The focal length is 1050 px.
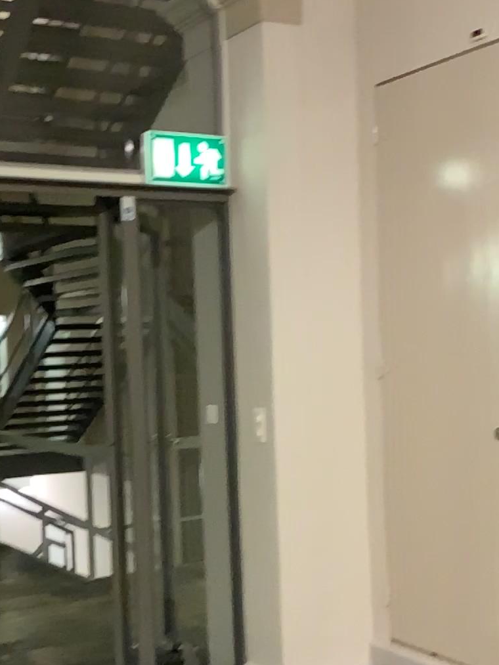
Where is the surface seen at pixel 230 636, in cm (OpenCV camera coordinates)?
(-8, 135, 458)

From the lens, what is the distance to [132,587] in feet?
13.9

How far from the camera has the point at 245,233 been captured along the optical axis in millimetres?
4277

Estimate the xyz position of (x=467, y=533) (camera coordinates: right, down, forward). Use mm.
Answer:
(815, 753, 3928)

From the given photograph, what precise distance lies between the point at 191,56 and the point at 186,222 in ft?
2.38

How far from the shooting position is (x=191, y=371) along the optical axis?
15.3 feet

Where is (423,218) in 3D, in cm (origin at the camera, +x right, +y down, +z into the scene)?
(67, -44, 411)

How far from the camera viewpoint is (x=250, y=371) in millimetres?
4262

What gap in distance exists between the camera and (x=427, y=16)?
13.4 feet

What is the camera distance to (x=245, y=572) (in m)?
4.38

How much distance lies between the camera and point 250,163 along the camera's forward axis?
426cm

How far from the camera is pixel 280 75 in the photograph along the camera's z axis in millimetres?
4228

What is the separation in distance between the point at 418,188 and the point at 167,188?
39.0 inches

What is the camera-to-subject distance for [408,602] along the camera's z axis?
4.22 m
